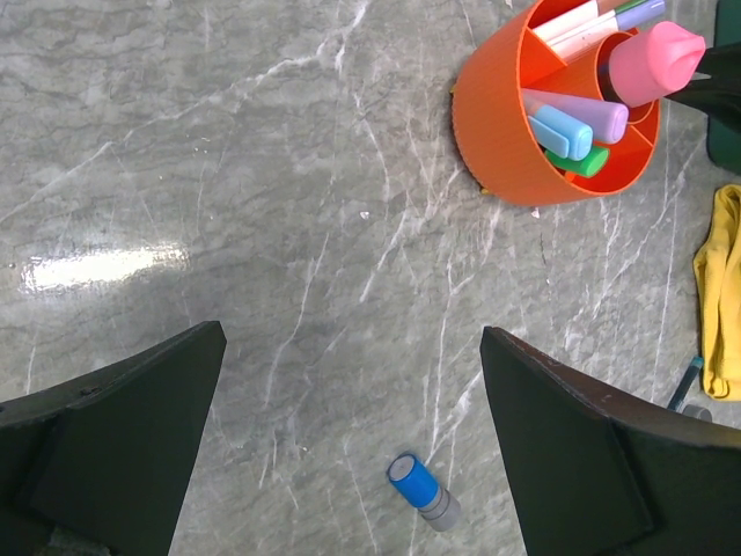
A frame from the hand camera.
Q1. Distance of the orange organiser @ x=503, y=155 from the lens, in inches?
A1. 12.8in.

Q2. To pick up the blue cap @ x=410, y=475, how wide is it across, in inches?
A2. 1.0in.

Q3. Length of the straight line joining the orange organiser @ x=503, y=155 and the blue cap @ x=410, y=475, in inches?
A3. 9.6in.

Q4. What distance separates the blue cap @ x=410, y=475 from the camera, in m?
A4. 0.336m.

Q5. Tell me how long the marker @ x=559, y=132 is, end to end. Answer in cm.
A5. 4.5cm.

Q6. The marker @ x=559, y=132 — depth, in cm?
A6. 27.7cm.

